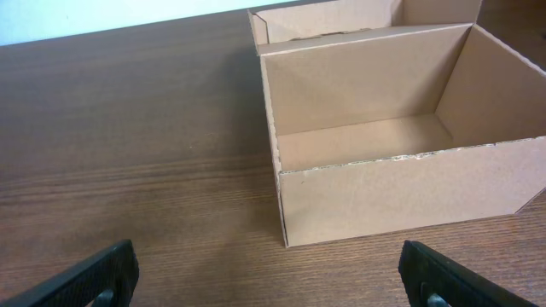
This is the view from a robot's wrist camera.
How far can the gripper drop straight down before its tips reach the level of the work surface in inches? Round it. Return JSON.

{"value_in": 5}

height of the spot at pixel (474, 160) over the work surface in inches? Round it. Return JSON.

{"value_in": 3}

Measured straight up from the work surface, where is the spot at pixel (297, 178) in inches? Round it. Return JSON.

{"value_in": 4}

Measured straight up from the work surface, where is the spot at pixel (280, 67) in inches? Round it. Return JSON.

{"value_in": 3}

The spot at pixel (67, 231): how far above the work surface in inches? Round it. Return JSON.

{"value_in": 0}

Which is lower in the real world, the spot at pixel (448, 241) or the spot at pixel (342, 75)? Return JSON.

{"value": "spot at pixel (448, 241)"}

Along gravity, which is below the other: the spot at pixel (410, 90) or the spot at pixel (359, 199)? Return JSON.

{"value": "spot at pixel (410, 90)"}

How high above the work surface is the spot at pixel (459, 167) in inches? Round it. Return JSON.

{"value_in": 3}

